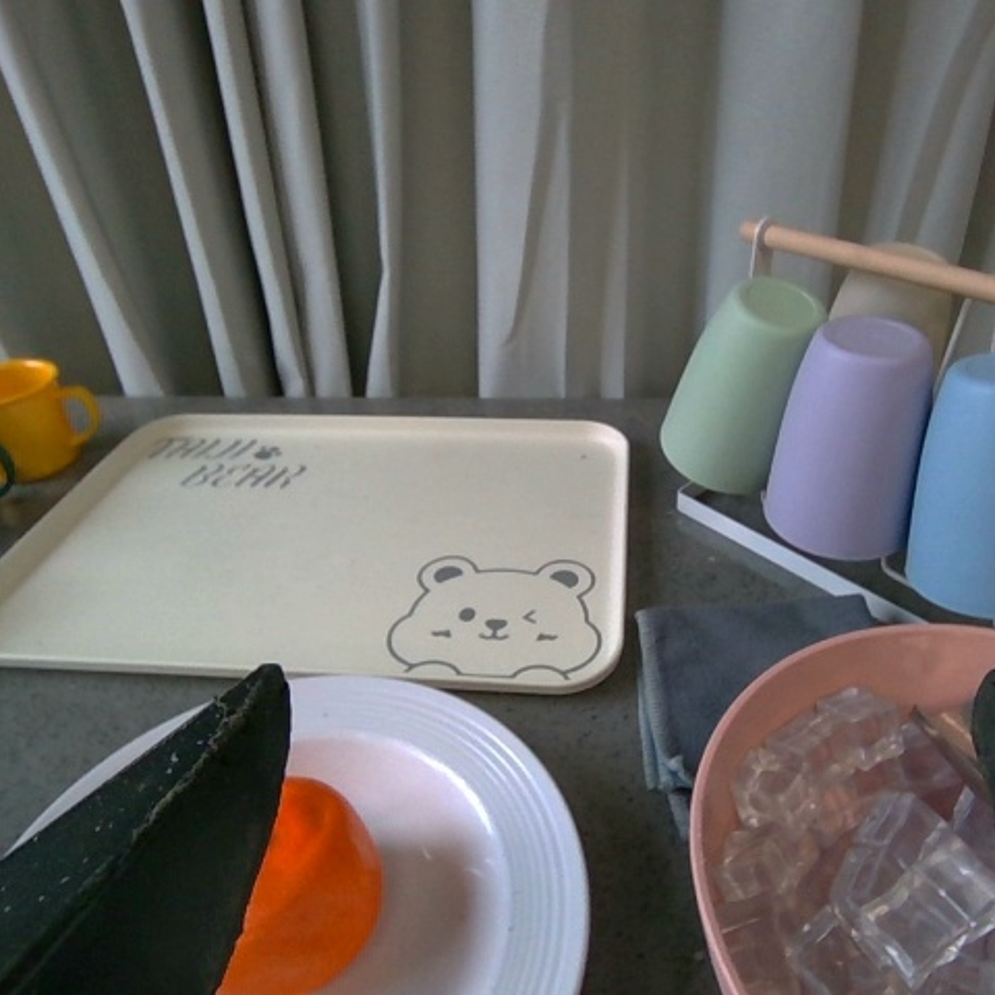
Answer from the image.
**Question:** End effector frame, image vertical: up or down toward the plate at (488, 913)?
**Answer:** down

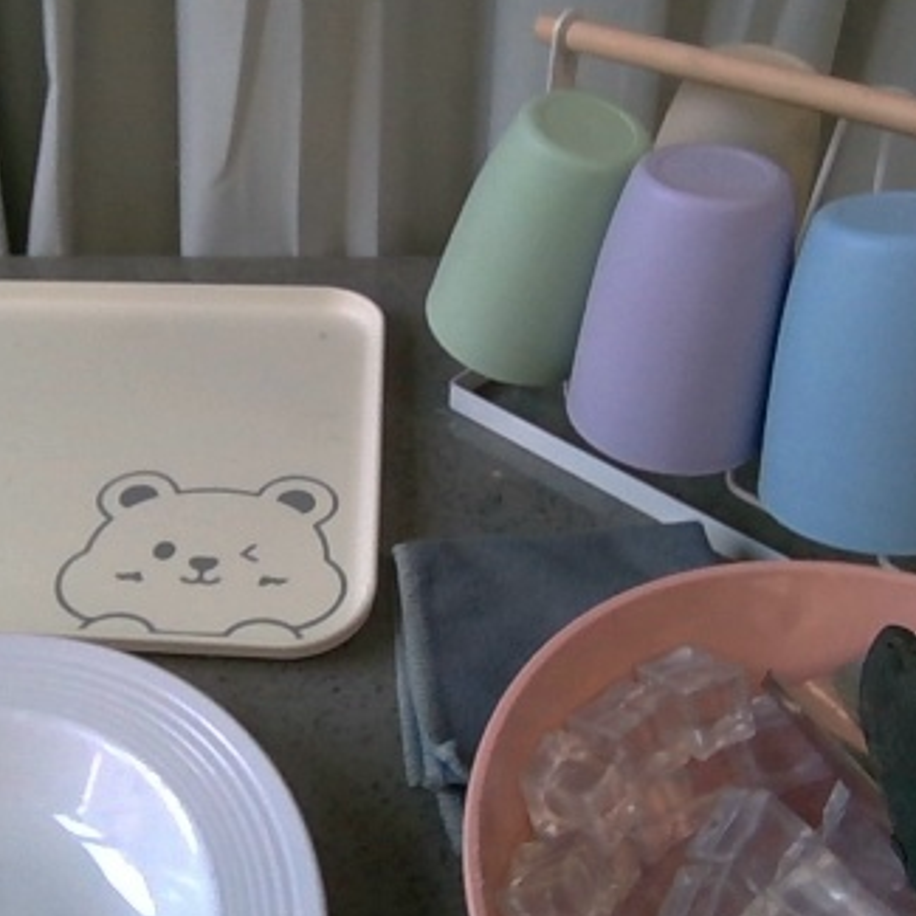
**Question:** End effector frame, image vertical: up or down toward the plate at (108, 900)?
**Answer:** down

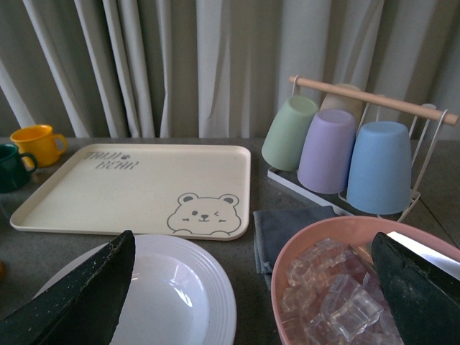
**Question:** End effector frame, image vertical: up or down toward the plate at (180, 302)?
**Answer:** down

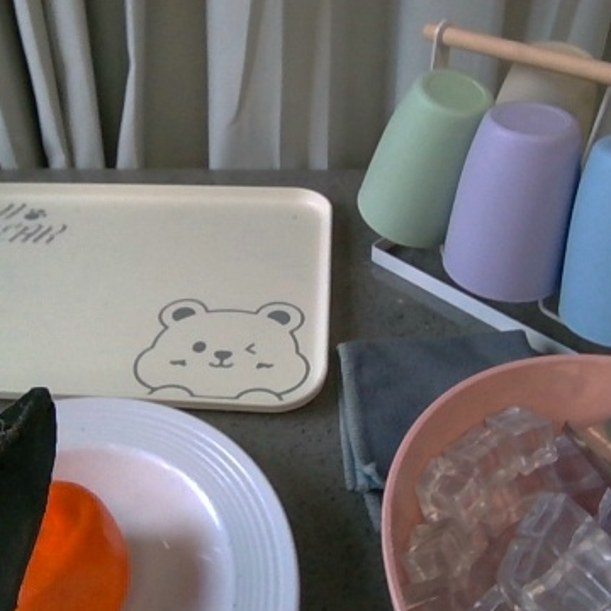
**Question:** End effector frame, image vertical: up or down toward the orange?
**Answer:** down

